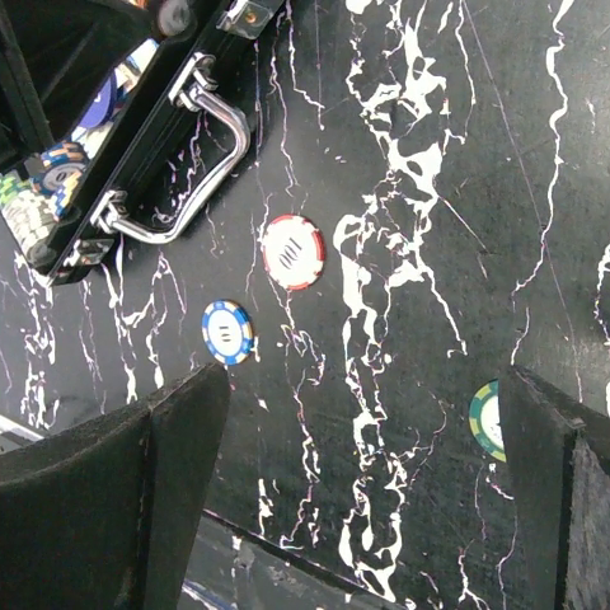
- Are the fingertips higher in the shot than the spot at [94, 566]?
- Yes.
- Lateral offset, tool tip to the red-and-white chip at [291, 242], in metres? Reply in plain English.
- The left-right offset of the red-and-white chip at [291, 242] with respect to the end effector is 0.04 m to the left.
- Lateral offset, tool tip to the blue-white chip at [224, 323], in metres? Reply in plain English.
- The left-right offset of the blue-white chip at [224, 323] with respect to the end effector is 0.09 m to the left.
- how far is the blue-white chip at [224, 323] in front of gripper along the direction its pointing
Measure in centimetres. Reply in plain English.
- Measured along the approach axis, the fingertips are short of the blue-white chip at [224, 323] by 13 cm.
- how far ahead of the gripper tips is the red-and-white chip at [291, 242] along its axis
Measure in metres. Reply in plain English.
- Along where the gripper points, the separation between its tips and the red-and-white chip at [291, 242] is 0.13 m.
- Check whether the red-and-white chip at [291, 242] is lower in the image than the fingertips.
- No.
